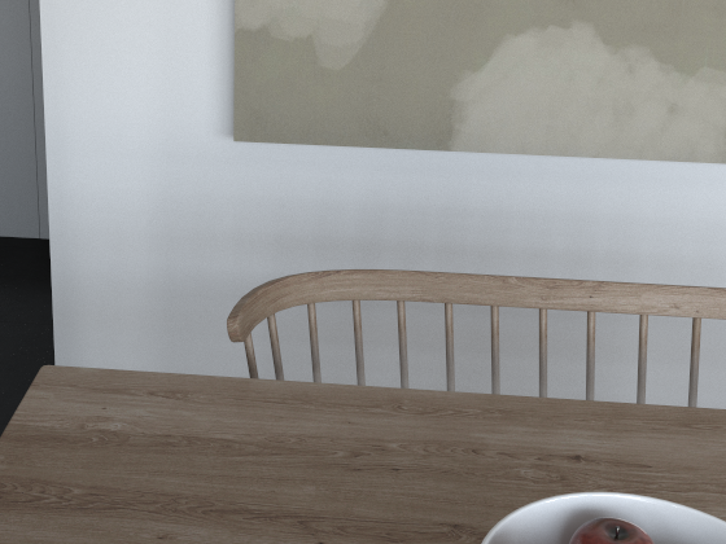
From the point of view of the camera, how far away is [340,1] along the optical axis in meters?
2.48

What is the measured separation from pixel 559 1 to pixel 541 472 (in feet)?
4.10

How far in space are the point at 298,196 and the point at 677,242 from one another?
89 cm

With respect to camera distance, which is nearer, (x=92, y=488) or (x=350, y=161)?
(x=92, y=488)

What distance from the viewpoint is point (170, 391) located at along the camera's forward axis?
1.70 meters

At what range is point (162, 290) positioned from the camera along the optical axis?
2.85 metres

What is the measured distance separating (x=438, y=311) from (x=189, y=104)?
79 centimetres

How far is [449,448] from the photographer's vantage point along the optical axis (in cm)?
161

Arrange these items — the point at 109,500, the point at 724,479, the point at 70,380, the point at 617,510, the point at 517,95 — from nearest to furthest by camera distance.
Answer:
1. the point at 617,510
2. the point at 109,500
3. the point at 724,479
4. the point at 70,380
5. the point at 517,95

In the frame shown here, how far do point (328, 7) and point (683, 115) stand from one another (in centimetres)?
82

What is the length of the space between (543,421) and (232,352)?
136 centimetres

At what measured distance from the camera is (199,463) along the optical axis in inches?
60.8

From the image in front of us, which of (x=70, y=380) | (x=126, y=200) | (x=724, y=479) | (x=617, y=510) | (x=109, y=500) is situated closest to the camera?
(x=617, y=510)

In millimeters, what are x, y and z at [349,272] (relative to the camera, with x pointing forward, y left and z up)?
(1974, 24, 0)

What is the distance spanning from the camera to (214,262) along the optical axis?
2816mm

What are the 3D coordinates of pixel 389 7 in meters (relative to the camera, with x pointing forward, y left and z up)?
(2.49, -0.06, 0.58)

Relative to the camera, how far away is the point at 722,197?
272 centimetres

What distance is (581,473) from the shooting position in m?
1.58

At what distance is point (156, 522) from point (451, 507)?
1.20 feet

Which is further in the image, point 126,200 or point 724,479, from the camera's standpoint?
point 126,200

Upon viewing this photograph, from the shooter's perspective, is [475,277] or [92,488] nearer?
[92,488]

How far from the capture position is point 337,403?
1.70 metres

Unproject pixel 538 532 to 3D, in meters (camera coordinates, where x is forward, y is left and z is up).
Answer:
(1.24, -0.18, -0.26)
